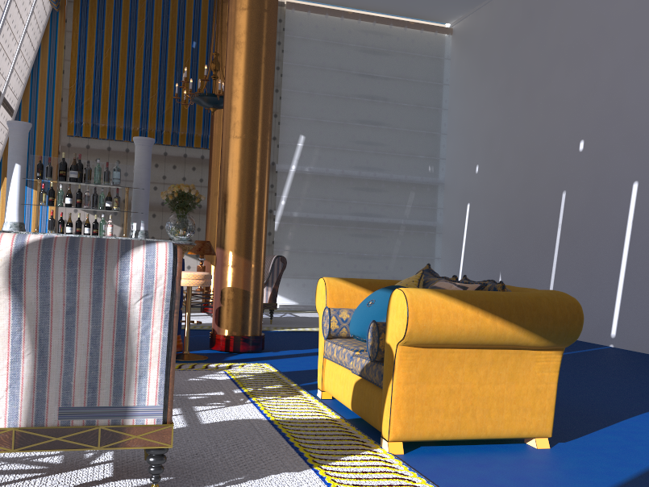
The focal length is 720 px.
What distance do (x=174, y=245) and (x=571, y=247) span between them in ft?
28.5

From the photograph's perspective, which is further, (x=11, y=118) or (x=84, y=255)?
(x=11, y=118)

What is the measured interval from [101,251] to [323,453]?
1.60 meters

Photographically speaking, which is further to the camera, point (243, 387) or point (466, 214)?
point (466, 214)

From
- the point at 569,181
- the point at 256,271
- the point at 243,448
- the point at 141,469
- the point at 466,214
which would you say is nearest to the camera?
the point at 141,469

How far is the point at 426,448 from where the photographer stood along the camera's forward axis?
3677 millimetres

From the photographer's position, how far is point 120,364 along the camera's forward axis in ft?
8.39

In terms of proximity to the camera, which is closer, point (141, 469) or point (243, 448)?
point (141, 469)

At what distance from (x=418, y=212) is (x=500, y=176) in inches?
91.4

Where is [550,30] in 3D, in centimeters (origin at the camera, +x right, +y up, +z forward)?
(351, 331, 1108)

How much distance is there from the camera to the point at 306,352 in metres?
7.29

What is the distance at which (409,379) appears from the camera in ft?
11.6

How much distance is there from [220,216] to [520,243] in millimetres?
6120

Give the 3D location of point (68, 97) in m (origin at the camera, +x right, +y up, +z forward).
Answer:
(-4.38, 2.50, 12.43)

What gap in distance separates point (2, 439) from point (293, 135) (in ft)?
37.4

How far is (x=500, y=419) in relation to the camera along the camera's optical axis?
368 cm

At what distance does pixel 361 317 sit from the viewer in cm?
428

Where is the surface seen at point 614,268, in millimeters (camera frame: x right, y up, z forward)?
(3820, -334, 9303)

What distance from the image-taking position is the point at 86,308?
248 centimetres

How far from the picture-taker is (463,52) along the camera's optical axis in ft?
45.6

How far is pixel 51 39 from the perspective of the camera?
12.5 metres

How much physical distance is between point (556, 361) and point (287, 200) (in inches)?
395

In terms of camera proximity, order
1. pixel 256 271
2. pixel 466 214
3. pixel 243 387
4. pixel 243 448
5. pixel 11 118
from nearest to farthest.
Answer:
1. pixel 243 448
2. pixel 243 387
3. pixel 256 271
4. pixel 11 118
5. pixel 466 214
